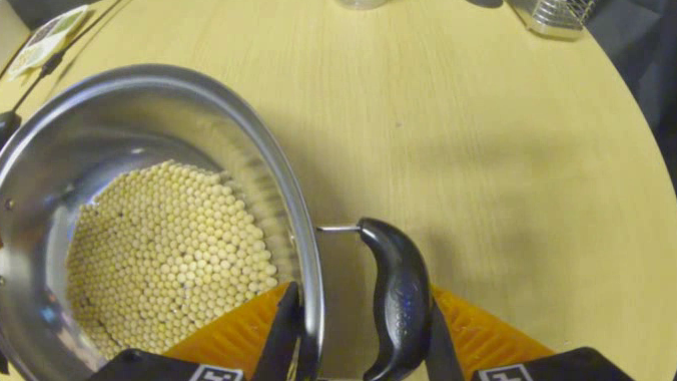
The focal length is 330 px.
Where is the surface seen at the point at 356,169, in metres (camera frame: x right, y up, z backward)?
(0.012, 0.016, -0.227)

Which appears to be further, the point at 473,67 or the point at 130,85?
the point at 473,67

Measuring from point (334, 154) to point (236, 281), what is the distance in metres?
0.121

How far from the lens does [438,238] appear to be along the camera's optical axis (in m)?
0.204

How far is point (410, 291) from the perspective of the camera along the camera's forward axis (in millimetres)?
118

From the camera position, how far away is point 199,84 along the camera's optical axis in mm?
156

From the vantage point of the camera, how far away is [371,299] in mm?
191

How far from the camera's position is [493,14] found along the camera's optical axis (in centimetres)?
29.1

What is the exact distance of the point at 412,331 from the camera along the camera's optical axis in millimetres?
111

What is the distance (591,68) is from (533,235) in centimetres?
24.8

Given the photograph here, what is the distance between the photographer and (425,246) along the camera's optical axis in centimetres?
20.3

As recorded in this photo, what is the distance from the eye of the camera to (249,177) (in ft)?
0.594

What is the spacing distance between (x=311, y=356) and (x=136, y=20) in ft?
1.590

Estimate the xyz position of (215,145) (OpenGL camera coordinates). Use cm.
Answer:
(-7.7, 3.0, -18.9)

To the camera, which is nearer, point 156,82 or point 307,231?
point 307,231

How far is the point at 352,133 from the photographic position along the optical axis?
0.238 m

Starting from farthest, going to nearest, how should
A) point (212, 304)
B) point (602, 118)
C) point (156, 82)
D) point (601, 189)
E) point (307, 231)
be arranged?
point (602, 118) → point (601, 189) → point (212, 304) → point (156, 82) → point (307, 231)

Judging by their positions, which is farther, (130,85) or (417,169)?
(417,169)

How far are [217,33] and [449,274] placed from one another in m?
0.341

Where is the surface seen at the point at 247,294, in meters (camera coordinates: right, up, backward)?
(-0.056, -0.074, -0.186)

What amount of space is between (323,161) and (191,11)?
0.304 m

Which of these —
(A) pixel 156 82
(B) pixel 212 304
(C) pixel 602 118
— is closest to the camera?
(A) pixel 156 82

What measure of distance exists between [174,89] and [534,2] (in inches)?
14.09
